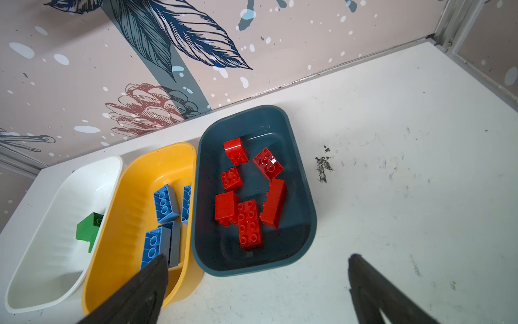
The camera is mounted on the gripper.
### Which is farther from the tips of the gripper's fingers, the teal container located at 261,126 or the red lego located at 265,161?
teal container

### In the picture, do the jaws of the gripper sit to the left or to the right of the yellow tub located at 168,165?
right

### Moving forward 10 cm, would the gripper's fingertips go farther than the yellow tub located at 168,165?
no

